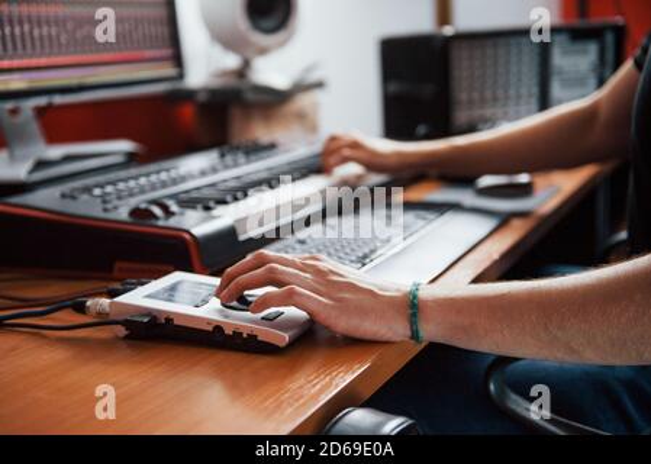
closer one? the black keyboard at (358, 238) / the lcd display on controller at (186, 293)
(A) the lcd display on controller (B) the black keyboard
A

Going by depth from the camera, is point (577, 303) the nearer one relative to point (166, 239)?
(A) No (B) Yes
B

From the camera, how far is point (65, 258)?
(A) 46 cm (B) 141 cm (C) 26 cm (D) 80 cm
B

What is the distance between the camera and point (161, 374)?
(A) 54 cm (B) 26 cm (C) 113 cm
C

